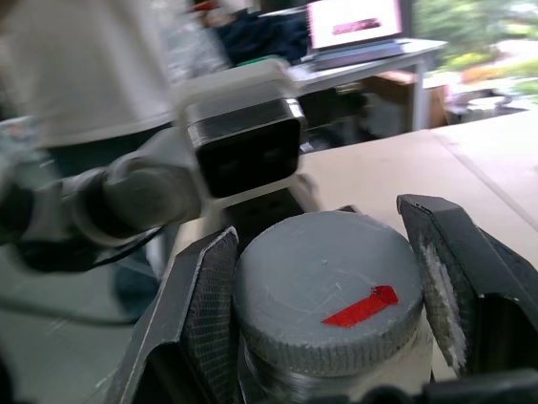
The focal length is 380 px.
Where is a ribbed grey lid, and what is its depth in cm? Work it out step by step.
Pixel: (316, 264)
Edge pixels: (235, 293), (421, 293)
Span in pixels = 421 - 235 = 186 px
Actual span: about 4.2 cm
Distance = focal length * actual span / span in pixels = 380 * 4.2 / 186 = 8.6 cm
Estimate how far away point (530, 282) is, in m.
0.063
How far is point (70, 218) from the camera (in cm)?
27.9
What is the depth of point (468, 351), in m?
0.065
